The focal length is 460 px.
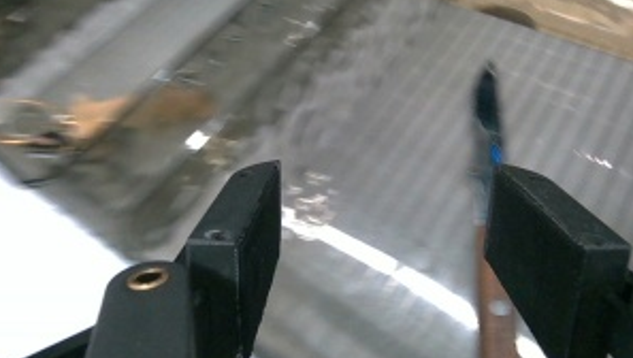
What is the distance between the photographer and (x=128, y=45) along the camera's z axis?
316 mm

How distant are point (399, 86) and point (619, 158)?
11.9 cm

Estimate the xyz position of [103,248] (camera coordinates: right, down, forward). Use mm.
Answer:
(-106, 34, 237)

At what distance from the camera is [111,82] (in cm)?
30.0

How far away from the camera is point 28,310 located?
22.6 centimetres

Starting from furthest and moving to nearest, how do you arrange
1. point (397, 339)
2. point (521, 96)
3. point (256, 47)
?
point (521, 96) → point (256, 47) → point (397, 339)

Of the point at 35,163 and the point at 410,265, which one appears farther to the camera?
the point at 35,163

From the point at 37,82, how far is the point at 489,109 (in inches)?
11.22

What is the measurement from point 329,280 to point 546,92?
0.514 feet

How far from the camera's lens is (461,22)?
0.286 meters

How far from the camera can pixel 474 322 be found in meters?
0.192

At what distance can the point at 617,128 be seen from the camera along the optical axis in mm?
229

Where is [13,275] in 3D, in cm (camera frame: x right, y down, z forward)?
(-15.0, 4.8, 23.7)

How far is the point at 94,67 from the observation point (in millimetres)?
310

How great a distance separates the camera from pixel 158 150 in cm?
20.4

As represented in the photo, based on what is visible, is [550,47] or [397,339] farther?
[550,47]

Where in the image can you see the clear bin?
(572,109)

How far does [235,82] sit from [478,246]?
0.137 metres
